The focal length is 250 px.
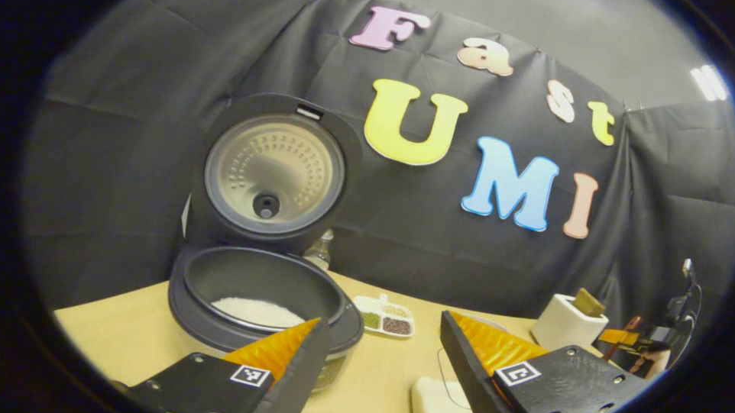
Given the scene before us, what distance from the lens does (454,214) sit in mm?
803

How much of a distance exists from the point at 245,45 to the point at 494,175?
1120 millimetres

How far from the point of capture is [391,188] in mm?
815

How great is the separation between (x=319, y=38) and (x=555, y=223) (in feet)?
4.305

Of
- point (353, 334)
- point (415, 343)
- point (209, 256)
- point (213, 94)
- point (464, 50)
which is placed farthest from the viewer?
point (464, 50)

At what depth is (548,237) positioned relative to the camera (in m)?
0.761

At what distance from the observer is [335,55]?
2.649ft

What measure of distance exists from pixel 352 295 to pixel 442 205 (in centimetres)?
44.5

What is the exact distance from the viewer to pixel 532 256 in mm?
777

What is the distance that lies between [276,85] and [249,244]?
0.737 m

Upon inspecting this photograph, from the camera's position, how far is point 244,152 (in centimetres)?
31.1

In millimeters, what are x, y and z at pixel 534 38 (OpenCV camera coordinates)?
(782, -919, 681)

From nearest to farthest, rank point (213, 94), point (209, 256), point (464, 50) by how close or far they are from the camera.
1. point (209, 256)
2. point (213, 94)
3. point (464, 50)

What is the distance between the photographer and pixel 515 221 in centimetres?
77.8

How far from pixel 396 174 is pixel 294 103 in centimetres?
56.2

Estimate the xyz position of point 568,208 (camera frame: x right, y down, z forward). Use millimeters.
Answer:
(806, 17, 738)

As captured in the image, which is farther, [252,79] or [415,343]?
[252,79]

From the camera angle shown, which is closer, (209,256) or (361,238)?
(209,256)

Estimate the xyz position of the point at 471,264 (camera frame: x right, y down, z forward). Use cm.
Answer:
(37.2, 24.2, 80.7)

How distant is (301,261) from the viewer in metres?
0.410

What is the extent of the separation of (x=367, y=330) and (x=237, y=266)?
1.104 ft

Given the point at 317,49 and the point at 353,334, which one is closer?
the point at 353,334

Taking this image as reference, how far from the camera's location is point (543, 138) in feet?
2.403
